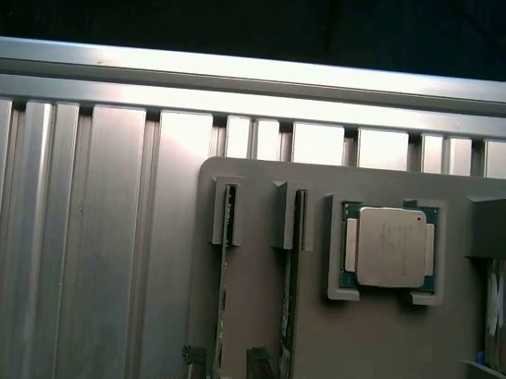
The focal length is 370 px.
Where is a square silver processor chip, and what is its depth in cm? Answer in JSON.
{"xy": [391, 234], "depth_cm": 19.5}
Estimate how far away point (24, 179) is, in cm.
21.2
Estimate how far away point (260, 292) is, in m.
0.205
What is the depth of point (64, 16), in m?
1.065
